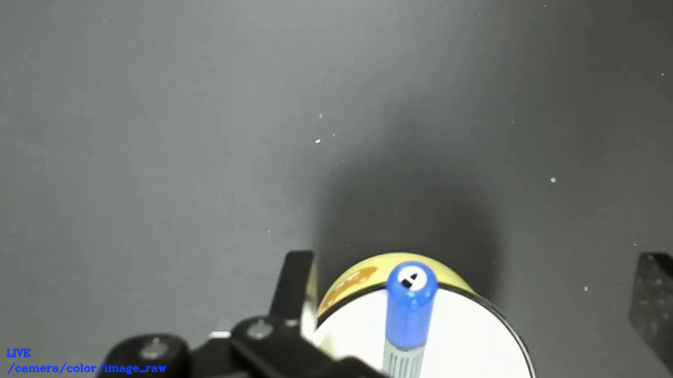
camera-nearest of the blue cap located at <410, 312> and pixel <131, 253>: The blue cap located at <410, 312>.
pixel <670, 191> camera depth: 300 mm.
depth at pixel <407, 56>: 301 mm.
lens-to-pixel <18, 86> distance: 311 mm.
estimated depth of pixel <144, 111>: 310 mm.
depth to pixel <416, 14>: 300 mm.
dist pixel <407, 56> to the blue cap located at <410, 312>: 149 mm.
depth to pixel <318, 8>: 302 mm.
